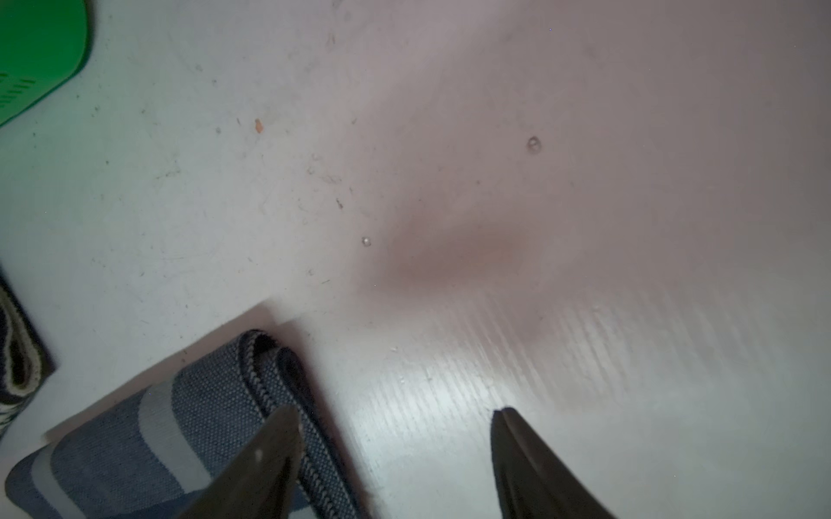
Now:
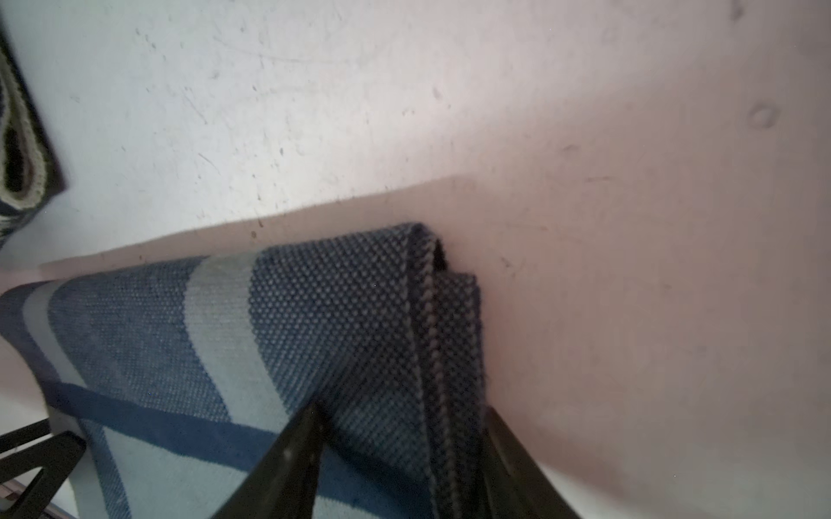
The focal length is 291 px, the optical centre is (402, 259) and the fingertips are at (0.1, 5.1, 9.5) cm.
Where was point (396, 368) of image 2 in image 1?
[247, 412]
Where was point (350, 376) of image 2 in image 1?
[229, 428]
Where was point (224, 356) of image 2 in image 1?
[166, 444]
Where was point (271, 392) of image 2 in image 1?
[196, 459]
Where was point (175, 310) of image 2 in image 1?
[134, 426]
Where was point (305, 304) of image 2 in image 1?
[197, 394]
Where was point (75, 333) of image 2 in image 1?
[72, 473]
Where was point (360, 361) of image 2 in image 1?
[230, 416]
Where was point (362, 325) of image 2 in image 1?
[224, 395]
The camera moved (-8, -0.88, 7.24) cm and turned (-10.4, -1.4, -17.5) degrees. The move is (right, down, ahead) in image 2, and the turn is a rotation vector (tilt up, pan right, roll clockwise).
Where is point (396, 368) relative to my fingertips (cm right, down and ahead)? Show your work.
Match in image 1: (247, 412)
Lens distortion: small
With the camera's turn undone = (247, 412) rotated by (10.4, 1.4, 17.5) degrees = (236, 302)
Disparity in x = 236 - 396 = -160 px
Pixels from centre = 236 - 402 = -166 px
Depth = (focal length * move right - pixels from centre * move ahead) / disparity = (291 * (-8) - (-166) * 7.24) / (-160) = (-2328 - (-1201.84)) / (-160) = -1126.16 / (-160) = 7.0 cm
Right of the camera ≈ -0.1 cm
Down from the camera ≈ 2.5 cm
From the fingertips = (right, down, depth) - fingertips = (-0.1, 2.5, 7.0) - (0.1, 5.1, 9.5) = (-0.2, -2.6, -2.5) cm
Between the fingers? no
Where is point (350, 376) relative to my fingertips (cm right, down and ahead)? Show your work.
Match in image 1: (229, 428)
Lens distortion: small
With the camera's turn undone = (229, 428) rotated by (10.4, 1.4, 17.5) degrees = (218, 310)
Disparity in x = 218 - 350 = -132 px
Pixels from centre = 218 - 402 = -184 px
Depth = (focal length * move right - pixels from centre * move ahead) / disparity = (291 * (-8) - (-184) * 7.24) / (-132) = (-2328 - (-1332.16)) / (-132) = -995.84 / (-132) = 7.5 cm
Right of the camera ≈ -1.4 cm
Down from the camera ≈ 2.8 cm
From the fingertips = (right, down, depth) - fingertips = (-1.4, 2.8, 7.5) - (0.1, 5.1, 9.5) = (-1.5, -2.3, -2.0) cm
Between the fingers? no
